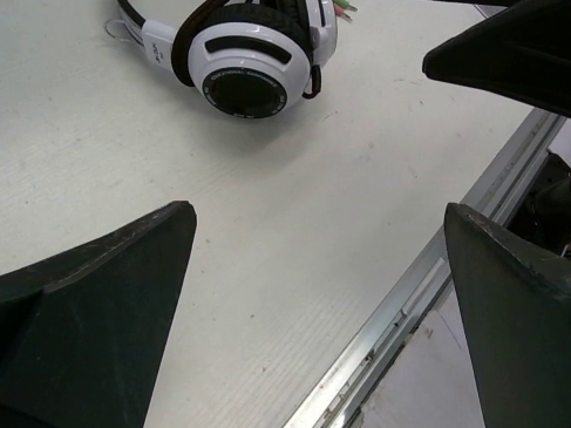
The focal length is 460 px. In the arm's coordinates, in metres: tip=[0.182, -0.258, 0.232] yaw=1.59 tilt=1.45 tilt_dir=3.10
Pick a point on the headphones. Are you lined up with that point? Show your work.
Headphones: pixel (252, 54)
Spot straight below the gripper: (185, 333)
Gap right in the picture ~ -0.002 m
Gap up in the picture ~ 0.178 m
Picture right, in the arm's axes = (cos(yaw), sin(yaw)) = (cos(1.59), sin(1.59)) = (-0.019, 1.000)
Picture up, in the arm's axes = (-sin(yaw), cos(yaw)) = (-1.000, -0.019)
Move = gap right * picture right + gap up * picture up = -0.002 * (-0.019, 1.000) + 0.178 * (-1.000, -0.019) = (-0.178, -0.005) m
Goal = tip + move = (0.182, -0.258) + (-0.178, -0.005) = (0.004, -0.263) m
Distance to move = sqrt((-0.178)**2 + (-0.005)**2) = 0.178 m
Lined up (within 0.02 m)? 0.178 >= 0.02, so no
